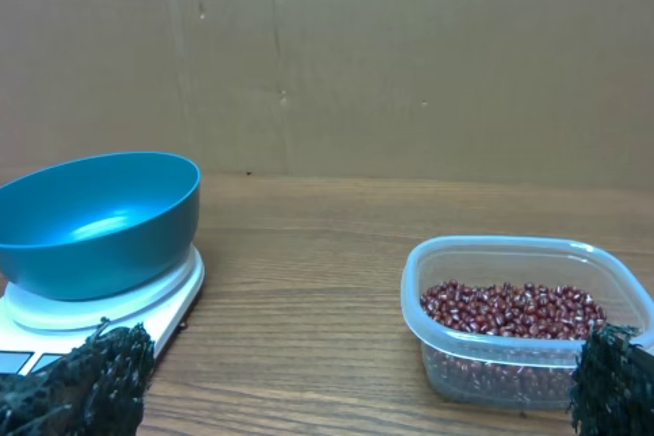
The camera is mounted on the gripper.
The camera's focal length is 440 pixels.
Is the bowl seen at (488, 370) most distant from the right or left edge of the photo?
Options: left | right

left

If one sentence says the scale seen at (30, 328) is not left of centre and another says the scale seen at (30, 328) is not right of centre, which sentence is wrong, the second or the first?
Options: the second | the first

the first

